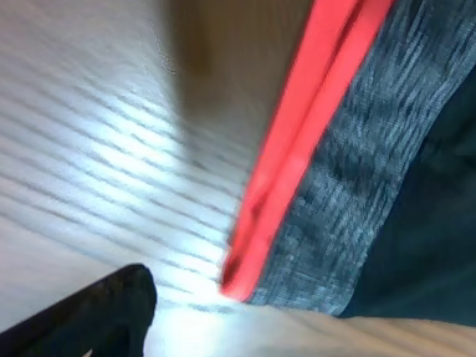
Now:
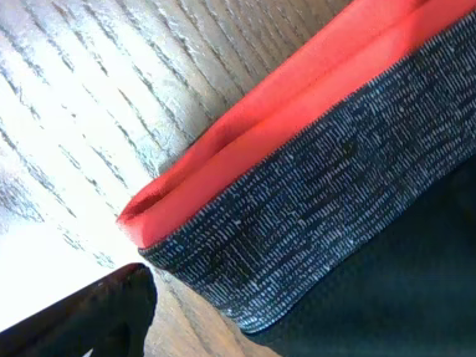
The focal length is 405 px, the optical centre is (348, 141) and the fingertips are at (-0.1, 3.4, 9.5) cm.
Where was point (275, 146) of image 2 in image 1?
[289, 202]
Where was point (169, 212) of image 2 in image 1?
[248, 273]
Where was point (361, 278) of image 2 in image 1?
[393, 251]
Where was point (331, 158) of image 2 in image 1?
[329, 188]
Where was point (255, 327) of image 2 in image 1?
[339, 311]
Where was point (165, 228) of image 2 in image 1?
[251, 283]
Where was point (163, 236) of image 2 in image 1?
[252, 289]
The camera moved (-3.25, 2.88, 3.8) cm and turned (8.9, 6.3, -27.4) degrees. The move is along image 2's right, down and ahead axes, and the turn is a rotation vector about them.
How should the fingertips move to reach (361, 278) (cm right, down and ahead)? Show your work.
Match in image 1: (393, 251)
Lens distortion: small
With the camera's turn undone = (393, 251) rotated by (-8.9, -6.3, 27.4) degrees = (277, 318)
Shift in x = 277 - 361 = -84 px
Pixels from centre = 277 - 348 = -71 px
Depth = (focal length × move right - pixels from centre × move ahead) / shift = (405 × (-3.25) - (-71) × 3.8) / (-84) = (-1316.25 - (-269.8)) / (-84) = -1046.45 / (-84) = 12.5 cm
Right of the camera = (x - centre x) × depth / focal length = (361 - 348) × 12.5 / 405 = 0.4 cm
Down from the camera = (y - centre y) × depth / focal length = (278 - 141) × 12.5 / 405 = 4.2 cm
Offset = (right, down, depth) - fingertips = (0.4, 4.2, 12.5) - (-0.1, 3.4, 9.5) = (0.5, 0.8, 3.0) cm
Between the fingers? no
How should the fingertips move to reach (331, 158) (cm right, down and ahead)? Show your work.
Match in image 1: (329, 188)
Lens distortion: small
With the camera's turn undone = (329, 188) rotated by (-8.9, -6.3, 27.4) degrees = (249, 227)
Shift in x = 249 - 331 = -82 px
Pixels from centre = 249 - 348 = -99 px
Depth = (focal length × move right - pixels from centre × move ahead) / shift = (405 × (-3.25) - (-99) × 3.8) / (-82) = (-1316.25 - (-376.2)) / (-82) = -940.05 / (-82) = 11.5 cm
Right of the camera = (x - centre x) × depth / focal length = (331 - 348) × 11.5 / 405 = -0.5 cm
Down from the camera = (y - centre y) × depth / focal length = (158 - 141) × 11.5 / 405 = 0.5 cm
Offset = (right, down, depth) - fingertips = (-0.5, 0.5, 11.5) - (-0.1, 3.4, 9.5) = (-0.4, -2.9, 2.0) cm
Between the fingers? no
